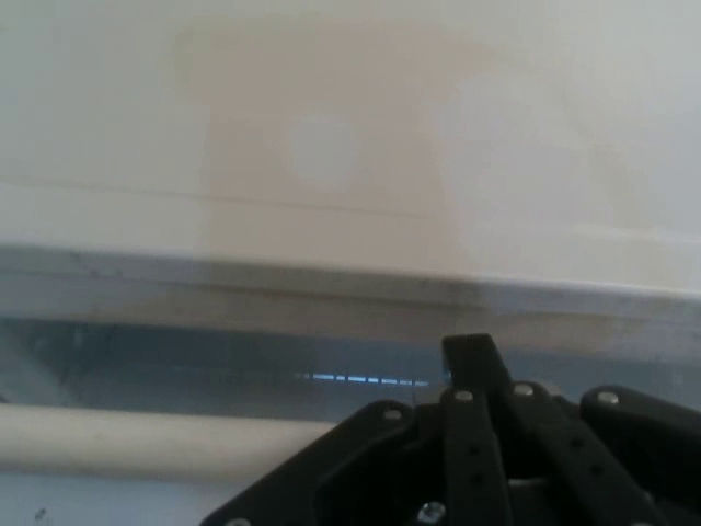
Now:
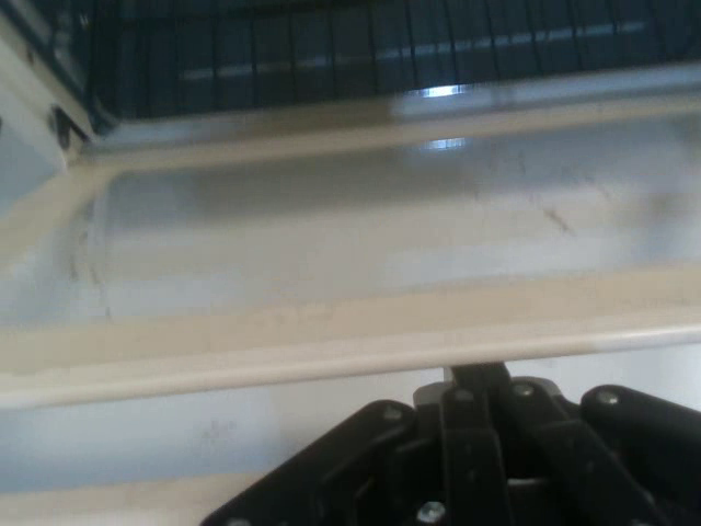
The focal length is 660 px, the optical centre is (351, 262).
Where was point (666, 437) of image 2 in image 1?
on the gripper
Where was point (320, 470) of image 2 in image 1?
on the gripper
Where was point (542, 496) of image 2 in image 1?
on the gripper
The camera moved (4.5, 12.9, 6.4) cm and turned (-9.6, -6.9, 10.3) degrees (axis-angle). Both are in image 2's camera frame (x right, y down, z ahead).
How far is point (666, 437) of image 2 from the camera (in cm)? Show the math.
Match in image 1: it moves with the camera, so can't triangulate
Depth by eye: about 12.4 cm
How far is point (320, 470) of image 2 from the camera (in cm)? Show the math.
Match in image 1: it moves with the camera, so can't triangulate
Depth by eye: about 11.1 cm
